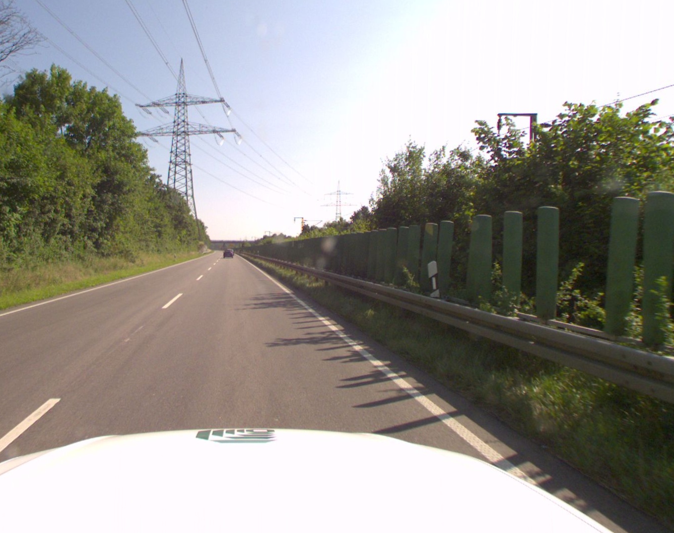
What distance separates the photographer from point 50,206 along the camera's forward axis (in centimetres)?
2155

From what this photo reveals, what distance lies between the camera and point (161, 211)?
5992 cm

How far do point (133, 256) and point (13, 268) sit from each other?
72.6ft

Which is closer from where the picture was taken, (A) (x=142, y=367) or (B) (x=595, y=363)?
(B) (x=595, y=363)

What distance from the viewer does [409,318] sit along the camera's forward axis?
387 inches

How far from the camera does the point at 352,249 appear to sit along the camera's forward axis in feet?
46.9

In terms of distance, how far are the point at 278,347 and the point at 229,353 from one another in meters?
0.88

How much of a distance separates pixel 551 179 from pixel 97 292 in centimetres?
1458

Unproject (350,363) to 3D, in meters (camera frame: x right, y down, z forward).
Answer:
(0.11, 1.26, 6.63)

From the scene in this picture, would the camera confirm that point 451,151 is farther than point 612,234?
Yes

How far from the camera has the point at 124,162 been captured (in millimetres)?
35229

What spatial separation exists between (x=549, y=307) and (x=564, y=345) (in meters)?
0.86

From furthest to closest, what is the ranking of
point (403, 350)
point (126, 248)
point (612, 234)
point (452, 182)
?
point (126, 248)
point (452, 182)
point (403, 350)
point (612, 234)

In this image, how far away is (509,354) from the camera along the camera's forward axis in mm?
6308

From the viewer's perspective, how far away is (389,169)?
16675mm

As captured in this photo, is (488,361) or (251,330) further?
(251,330)

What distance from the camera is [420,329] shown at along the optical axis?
8.54 metres

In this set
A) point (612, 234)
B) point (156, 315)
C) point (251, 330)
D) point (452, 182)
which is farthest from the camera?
point (452, 182)

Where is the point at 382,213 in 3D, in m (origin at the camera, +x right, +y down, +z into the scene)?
(1.48, -1.90, 18.30)

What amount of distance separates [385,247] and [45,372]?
7540 mm

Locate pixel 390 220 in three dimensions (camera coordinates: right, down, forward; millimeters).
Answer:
(1708, -1627, 18014)

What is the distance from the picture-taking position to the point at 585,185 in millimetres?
9380

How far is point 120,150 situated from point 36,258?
19.2m
